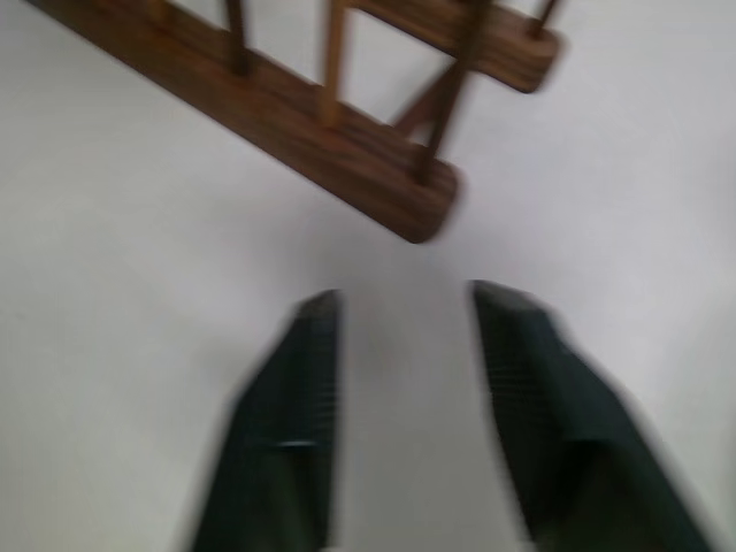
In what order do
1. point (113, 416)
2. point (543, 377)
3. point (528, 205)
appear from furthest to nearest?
point (528, 205) → point (113, 416) → point (543, 377)

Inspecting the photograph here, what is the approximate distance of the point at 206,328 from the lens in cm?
13.2

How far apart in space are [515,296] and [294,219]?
8.8 cm

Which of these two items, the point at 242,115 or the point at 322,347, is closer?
the point at 322,347

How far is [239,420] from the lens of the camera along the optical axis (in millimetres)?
65

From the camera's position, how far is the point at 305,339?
0.255ft

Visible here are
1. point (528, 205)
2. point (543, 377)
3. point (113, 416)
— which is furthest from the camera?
point (528, 205)

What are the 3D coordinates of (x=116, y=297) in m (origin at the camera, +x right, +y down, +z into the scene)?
(-0.074, 0.006, 0.136)

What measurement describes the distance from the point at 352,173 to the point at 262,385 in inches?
3.79

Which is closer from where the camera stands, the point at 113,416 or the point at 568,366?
the point at 568,366

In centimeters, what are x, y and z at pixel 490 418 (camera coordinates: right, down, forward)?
(2.4, 2.7, 8.5)

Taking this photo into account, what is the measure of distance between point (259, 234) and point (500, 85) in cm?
12.7

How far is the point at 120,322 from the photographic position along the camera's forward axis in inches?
5.20

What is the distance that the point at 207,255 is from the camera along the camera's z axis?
14.4 cm

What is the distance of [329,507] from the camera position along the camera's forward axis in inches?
2.79

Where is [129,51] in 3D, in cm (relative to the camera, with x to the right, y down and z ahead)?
(-9.1, -8.8, 17.5)

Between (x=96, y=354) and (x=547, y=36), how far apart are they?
20.7 cm

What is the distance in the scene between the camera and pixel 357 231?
0.510ft

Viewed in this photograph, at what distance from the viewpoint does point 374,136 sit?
154mm

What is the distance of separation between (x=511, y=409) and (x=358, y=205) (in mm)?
97

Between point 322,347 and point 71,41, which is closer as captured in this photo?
point 322,347

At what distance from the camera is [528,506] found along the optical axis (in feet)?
0.226
